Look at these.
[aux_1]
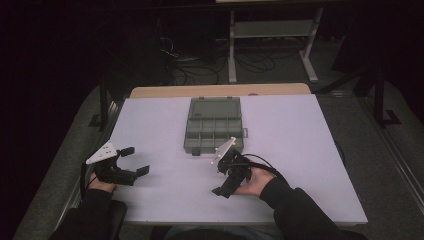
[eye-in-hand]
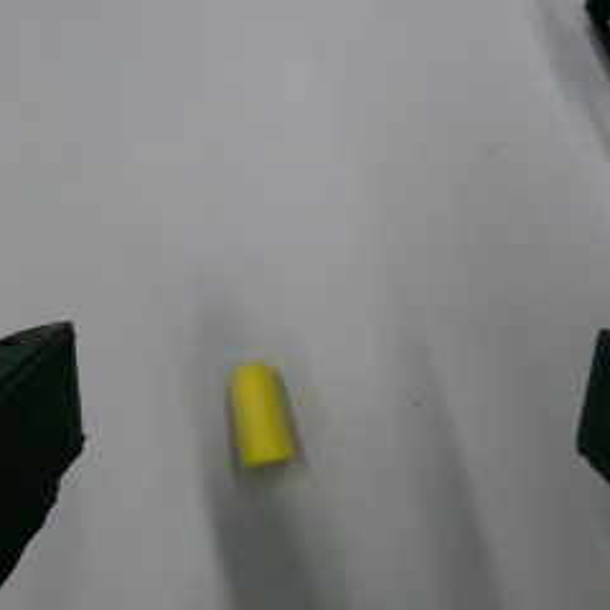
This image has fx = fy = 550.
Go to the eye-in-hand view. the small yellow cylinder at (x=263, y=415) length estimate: 2.4 centimeters.
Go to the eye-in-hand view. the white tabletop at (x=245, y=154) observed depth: 15.7 centimeters.
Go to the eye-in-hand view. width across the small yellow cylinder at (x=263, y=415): 1.1 centimeters.
